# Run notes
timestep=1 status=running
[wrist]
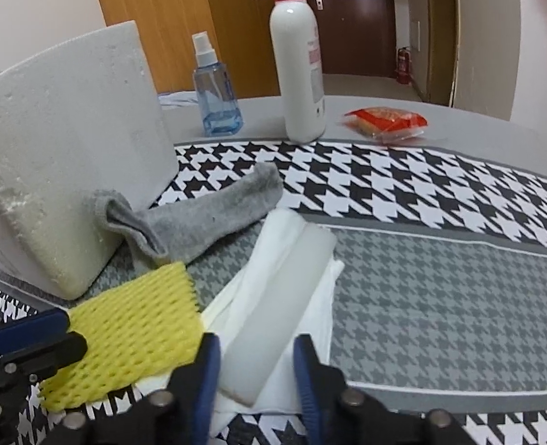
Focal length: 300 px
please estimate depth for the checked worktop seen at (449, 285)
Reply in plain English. Somewhere near 15.0 centimetres.
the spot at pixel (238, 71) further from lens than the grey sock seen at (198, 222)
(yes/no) Yes.
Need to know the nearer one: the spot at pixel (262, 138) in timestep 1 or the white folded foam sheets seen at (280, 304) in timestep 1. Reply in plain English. Going with the white folded foam sheets seen at (280, 304) in timestep 1.
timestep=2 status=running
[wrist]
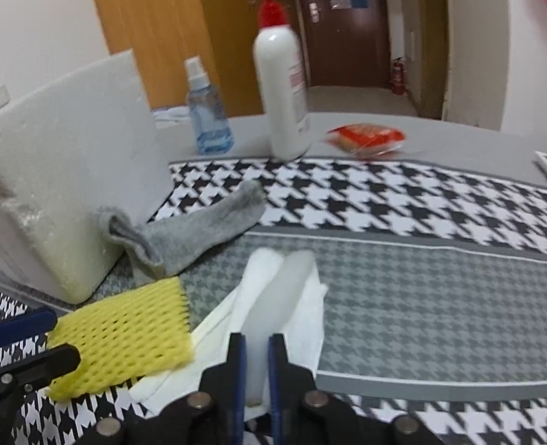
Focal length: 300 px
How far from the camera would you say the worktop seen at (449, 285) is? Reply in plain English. Close to 16.9 centimetres.
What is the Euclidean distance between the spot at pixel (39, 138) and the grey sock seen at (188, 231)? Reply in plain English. Straight line: 13.5 centimetres.
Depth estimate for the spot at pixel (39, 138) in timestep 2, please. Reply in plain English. The camera is 14.6 centimetres from the spot at pixel (39, 138) in timestep 2.
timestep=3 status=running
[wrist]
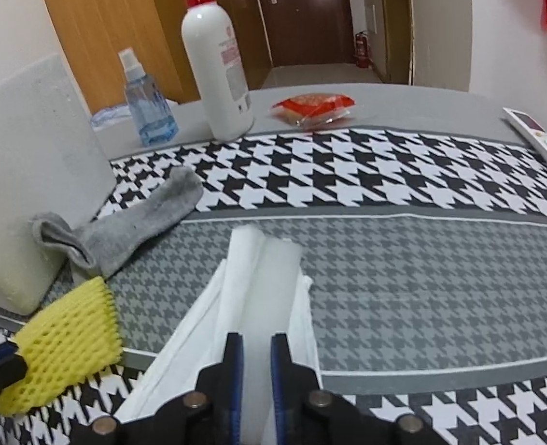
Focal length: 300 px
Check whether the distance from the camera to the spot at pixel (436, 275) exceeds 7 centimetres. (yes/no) Yes.
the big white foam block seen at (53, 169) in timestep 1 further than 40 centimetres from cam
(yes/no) No.
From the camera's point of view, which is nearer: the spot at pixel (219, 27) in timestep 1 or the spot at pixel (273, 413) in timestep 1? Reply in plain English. The spot at pixel (273, 413) in timestep 1 is closer to the camera.
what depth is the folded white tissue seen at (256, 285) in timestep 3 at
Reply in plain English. About 14.3 centimetres from the camera.
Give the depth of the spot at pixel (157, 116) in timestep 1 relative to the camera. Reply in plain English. Roughly 24.0 centimetres from the viewpoint.
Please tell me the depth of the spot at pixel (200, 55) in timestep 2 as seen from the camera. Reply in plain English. 121.0 centimetres, roughly.
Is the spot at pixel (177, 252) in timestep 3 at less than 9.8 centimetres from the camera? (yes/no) No.
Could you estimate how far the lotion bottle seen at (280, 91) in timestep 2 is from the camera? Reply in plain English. The lotion bottle seen at (280, 91) in timestep 2 sits about 27.3 centimetres away.
